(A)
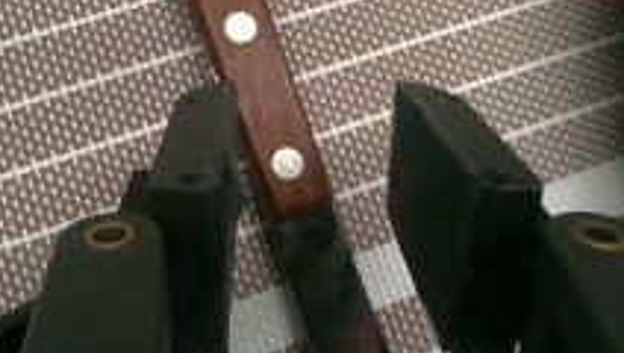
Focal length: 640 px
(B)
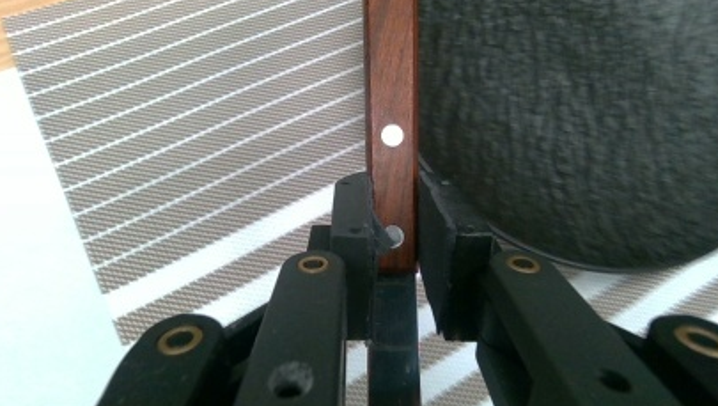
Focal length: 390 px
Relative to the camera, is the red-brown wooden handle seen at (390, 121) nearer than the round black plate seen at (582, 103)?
yes
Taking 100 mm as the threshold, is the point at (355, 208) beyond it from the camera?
no
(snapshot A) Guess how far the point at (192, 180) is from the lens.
76 mm, roughly.
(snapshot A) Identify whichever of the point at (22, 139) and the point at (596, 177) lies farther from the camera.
The point at (596, 177) is further away.
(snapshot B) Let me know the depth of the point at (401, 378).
Depth: 86 mm.
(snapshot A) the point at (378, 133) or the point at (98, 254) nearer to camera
The point at (98, 254), I think.
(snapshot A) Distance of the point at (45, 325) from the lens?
About 57 mm.
